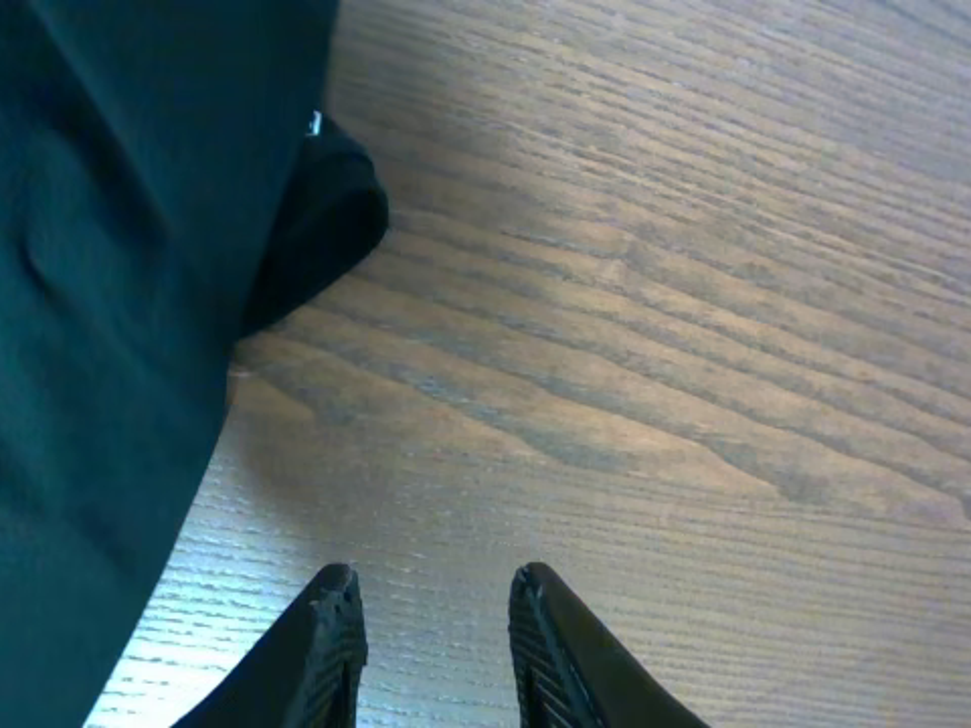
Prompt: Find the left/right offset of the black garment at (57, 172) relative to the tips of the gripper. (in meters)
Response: 0.09 meters to the left

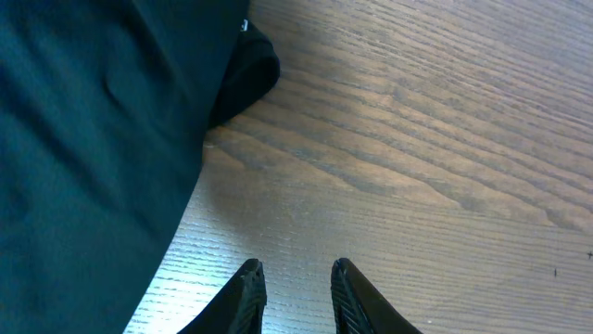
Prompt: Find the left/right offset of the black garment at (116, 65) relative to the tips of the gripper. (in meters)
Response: 0.09 meters to the left

